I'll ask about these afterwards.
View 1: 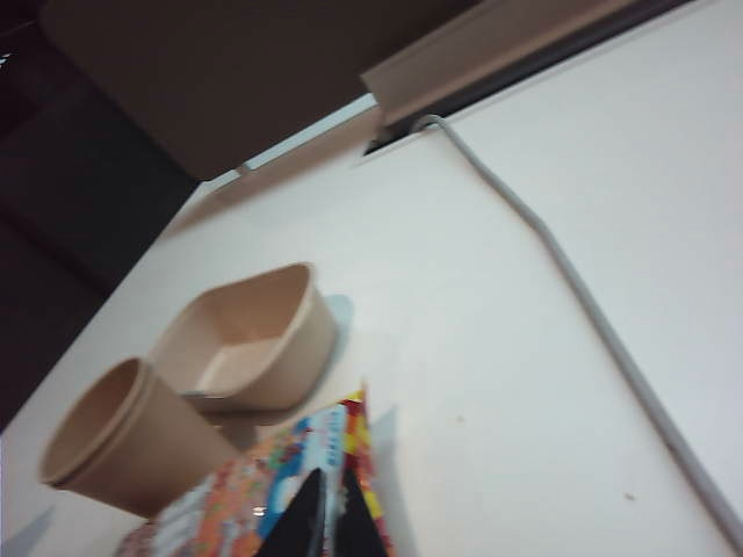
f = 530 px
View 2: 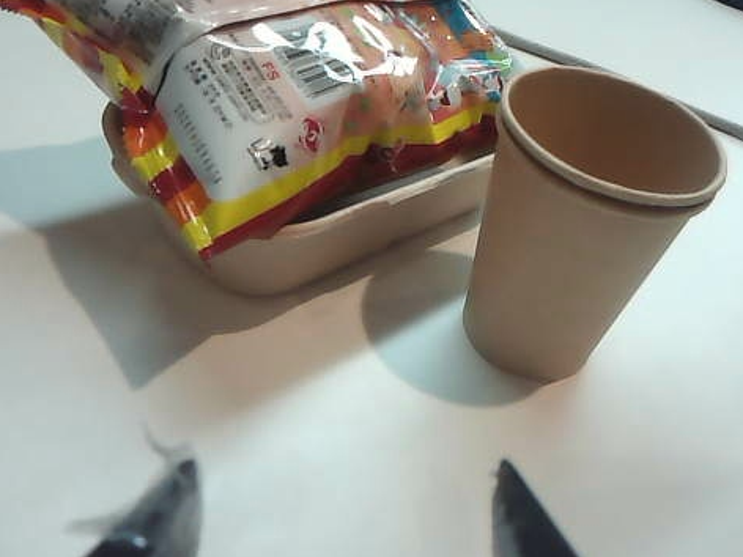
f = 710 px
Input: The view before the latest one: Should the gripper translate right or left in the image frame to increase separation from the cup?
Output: right
